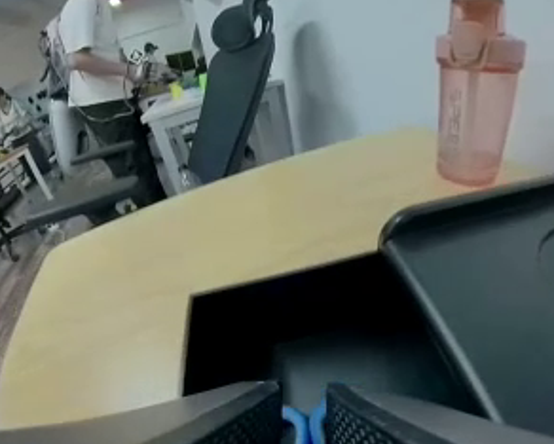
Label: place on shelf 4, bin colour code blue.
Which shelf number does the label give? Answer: Shelf 4
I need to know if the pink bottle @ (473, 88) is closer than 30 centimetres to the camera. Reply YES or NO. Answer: YES
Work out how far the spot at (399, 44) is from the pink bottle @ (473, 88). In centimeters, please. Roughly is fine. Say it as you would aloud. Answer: thirty-two centimetres
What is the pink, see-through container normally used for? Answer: Holding a drink
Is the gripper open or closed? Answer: The gripper looks closed, or very nearly so.
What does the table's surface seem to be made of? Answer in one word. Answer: Wood
